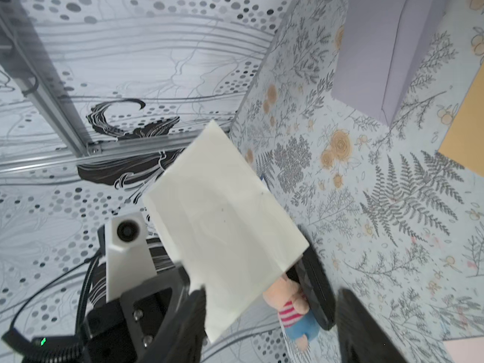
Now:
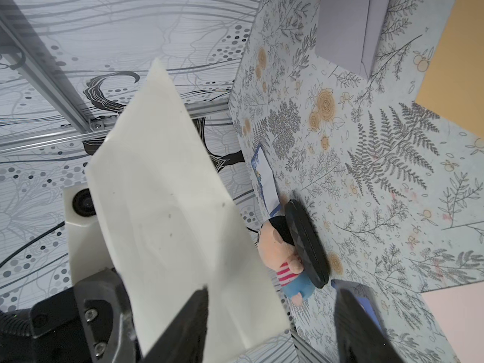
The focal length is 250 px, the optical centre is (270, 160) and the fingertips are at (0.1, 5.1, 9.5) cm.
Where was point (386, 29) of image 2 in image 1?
[409, 83]
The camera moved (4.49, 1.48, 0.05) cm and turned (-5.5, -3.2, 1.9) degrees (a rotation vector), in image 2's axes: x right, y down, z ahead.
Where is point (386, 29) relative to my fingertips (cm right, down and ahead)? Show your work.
Match in image 1: (409, 83)
Lens distortion: small
Without the rotation = (409, 83) rotated by (5.5, 3.2, -1.9) degrees = (430, 47)
Shift in x = 430 - 386 = 44 px
Pixels from centre = 430 - 270 = 160 px
Depth = (focal length * move right - pixels from centre * move ahead) / shift = (250 * 4.49 - 160 * 0.05) / 44 = (1122.5 - 8) / 44 = 1114.5 / 44 = 25.3 cm
Right of the camera ~ 11.6 cm
Down from the camera ~ -12.3 cm
From the fingertips = (right, down, depth) - fingertips = (11.6, -12.3, 25.3) - (0.1, 5.1, 9.5) = (11.5, -17.4, 15.8) cm
Is that point where the fingertips would close? no
